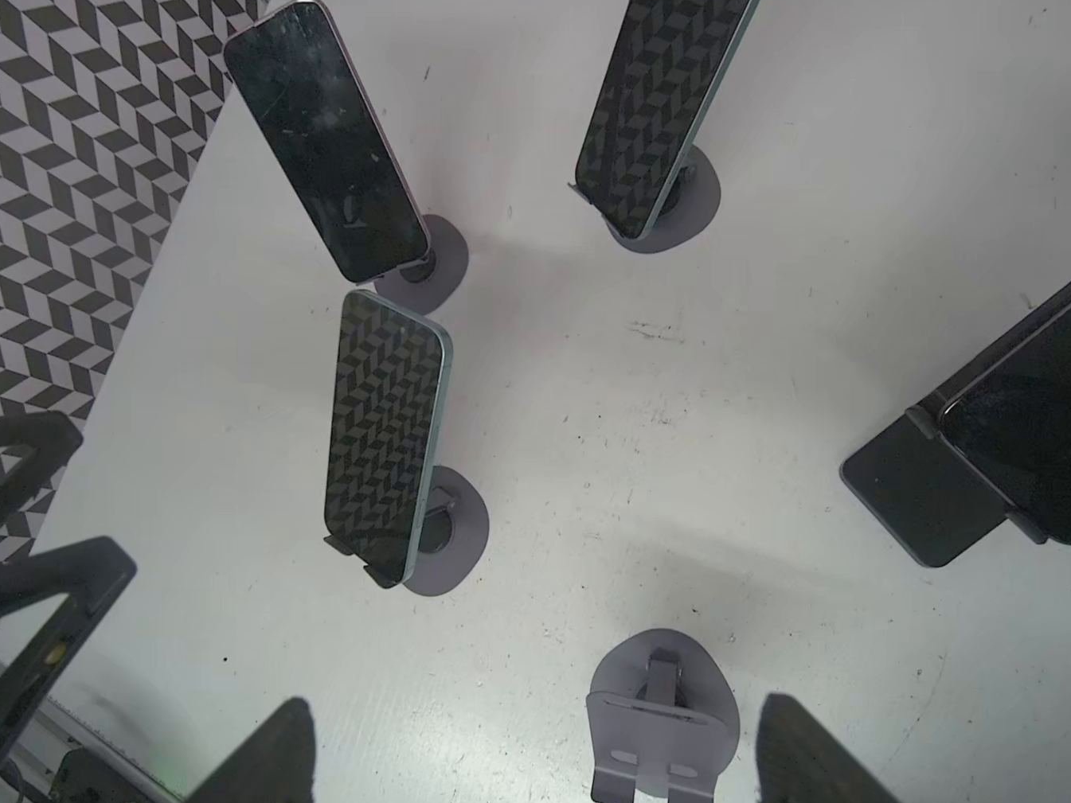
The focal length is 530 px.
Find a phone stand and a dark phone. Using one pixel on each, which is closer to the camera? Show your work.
Phone stand: at (416, 285), depth ≈ 44.1 cm
Dark phone: at (396, 348), depth ≈ 27.5 cm
Depths: 27.5 < 44.1
Closer to the camera: dark phone
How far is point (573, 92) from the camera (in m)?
0.443
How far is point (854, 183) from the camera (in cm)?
35.8
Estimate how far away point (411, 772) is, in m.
0.354
